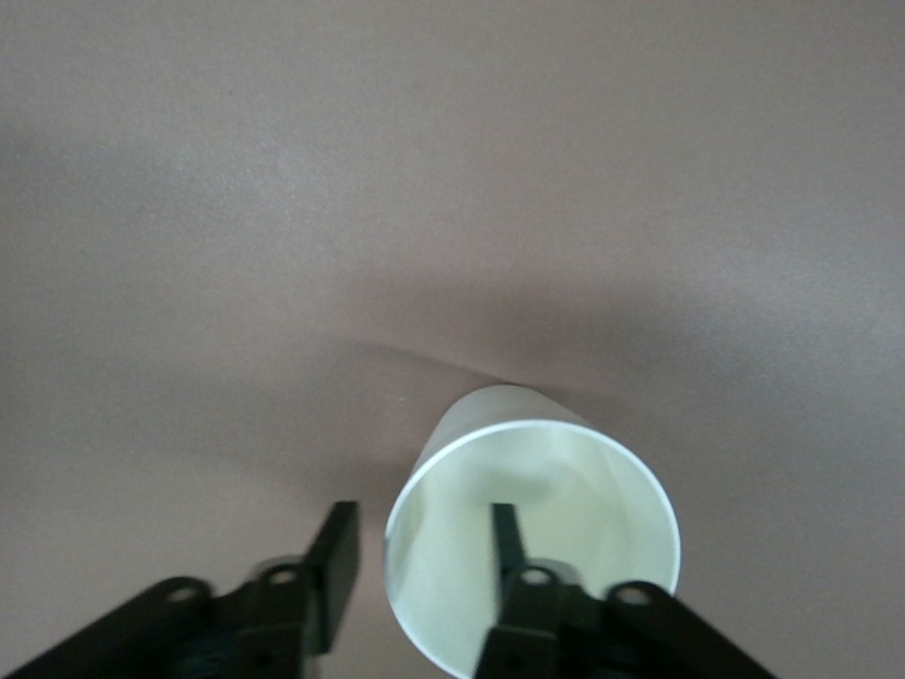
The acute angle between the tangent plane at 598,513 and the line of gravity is 3°.
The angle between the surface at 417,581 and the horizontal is 86°.
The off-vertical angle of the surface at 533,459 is 87°.
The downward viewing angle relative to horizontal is 81°.
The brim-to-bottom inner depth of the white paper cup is 8.4cm.
